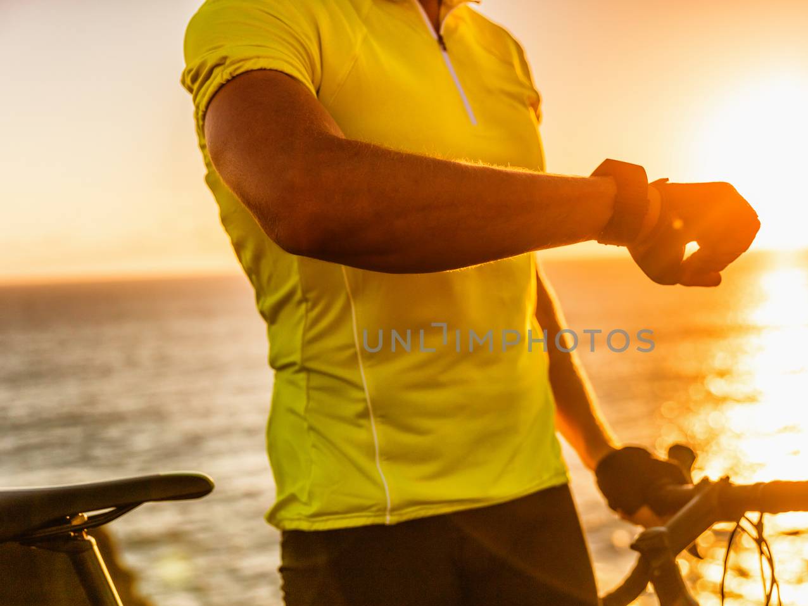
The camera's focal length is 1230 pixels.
[request] Find the depth of the black cycling glove. (in cm)
[reply] I'd estimate 128.9 centimeters.
[request] Which lies at a shorter distance from the camera: the spot at pixel 352,80 or the spot at pixel 541,480?
[reply] The spot at pixel 352,80 is nearer.
[request] From the camera's point of view, is the spot at pixel 324,384 more than 80 centimeters away?
[reply] Yes
[request] Find out if the spot at pixel 455,316 is farther than 200 centimeters from the camera
[reply] No
